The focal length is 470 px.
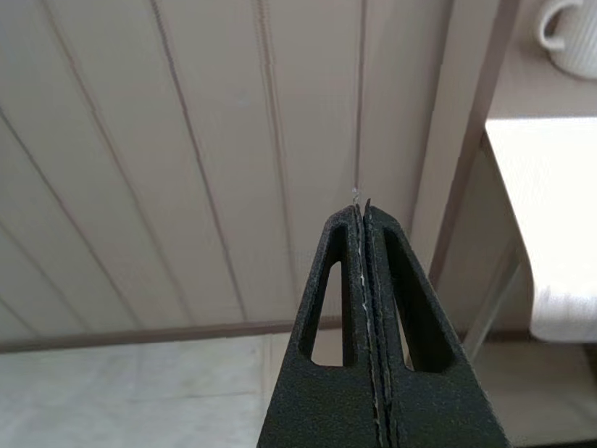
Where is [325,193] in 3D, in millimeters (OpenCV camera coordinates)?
(44, -52, 826)

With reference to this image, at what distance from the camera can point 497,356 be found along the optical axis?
109.5 cm

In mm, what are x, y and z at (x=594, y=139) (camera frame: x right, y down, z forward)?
(287, -82, 451)

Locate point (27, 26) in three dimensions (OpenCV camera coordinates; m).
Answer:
(-0.338, -0.245, 0.606)

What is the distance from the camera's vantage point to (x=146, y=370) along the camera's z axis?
1148 millimetres

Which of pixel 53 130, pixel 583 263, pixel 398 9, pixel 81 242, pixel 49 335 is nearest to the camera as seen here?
pixel 583 263

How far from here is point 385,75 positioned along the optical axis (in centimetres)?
65.3

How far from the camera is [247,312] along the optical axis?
1126mm

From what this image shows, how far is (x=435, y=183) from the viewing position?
0.654 m

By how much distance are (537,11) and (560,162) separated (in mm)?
225

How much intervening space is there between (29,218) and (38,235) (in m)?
0.048

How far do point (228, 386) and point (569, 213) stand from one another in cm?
89.8

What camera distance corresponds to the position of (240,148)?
0.753 m

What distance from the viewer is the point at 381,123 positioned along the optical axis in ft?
2.343

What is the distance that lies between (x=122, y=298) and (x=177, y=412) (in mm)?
288

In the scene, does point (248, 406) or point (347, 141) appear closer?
point (347, 141)

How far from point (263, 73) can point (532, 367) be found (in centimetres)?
90.3

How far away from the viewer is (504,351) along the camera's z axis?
1099 millimetres

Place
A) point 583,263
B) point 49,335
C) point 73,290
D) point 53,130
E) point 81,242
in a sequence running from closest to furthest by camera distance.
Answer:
point 583,263 < point 53,130 < point 81,242 < point 73,290 < point 49,335

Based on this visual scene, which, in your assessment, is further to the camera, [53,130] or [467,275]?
[467,275]

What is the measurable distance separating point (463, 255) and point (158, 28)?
656 mm

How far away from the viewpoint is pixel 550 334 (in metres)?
0.373

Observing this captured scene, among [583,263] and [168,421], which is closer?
[583,263]
